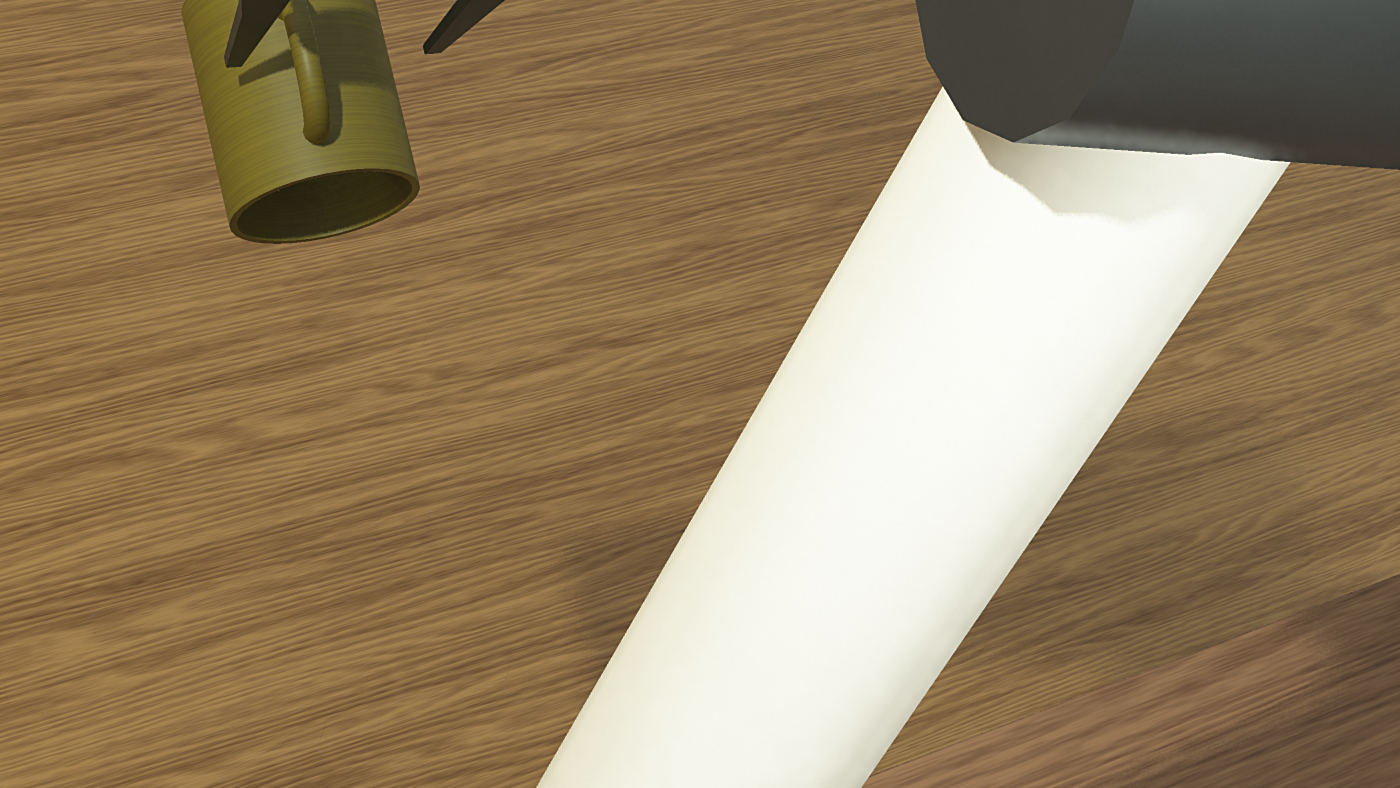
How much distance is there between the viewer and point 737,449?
3.265 feet

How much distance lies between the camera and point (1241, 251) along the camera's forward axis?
11.356 ft

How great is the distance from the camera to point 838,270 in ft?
3.124

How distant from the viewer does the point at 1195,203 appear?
2.824 feet

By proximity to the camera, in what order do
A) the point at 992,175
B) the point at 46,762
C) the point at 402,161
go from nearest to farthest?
the point at 992,175 → the point at 402,161 → the point at 46,762

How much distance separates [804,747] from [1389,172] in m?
2.763

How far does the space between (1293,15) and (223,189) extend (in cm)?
66.8

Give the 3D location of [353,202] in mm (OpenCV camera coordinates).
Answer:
(-136, -75, 1437)

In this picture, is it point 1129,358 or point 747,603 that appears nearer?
point 1129,358

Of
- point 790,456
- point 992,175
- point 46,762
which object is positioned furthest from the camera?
point 46,762

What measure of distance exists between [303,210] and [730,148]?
74.38 inches

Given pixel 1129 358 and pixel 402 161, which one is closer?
pixel 1129 358

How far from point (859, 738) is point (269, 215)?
494 millimetres

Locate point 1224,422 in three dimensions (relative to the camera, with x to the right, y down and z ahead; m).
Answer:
(0.464, 0.025, 3.227)

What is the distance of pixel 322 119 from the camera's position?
4.430 feet

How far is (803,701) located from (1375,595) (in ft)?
2.420

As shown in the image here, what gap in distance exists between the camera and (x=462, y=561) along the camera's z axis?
108.22 inches

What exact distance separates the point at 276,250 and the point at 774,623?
2032mm

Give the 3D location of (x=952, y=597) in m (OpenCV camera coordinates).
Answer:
(0.067, 0.054, 0.970)

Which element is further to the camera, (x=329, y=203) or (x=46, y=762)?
(x=46, y=762)

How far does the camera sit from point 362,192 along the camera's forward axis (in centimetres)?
143.7

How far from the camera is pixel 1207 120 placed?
82.0 cm

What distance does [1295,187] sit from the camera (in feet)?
11.772
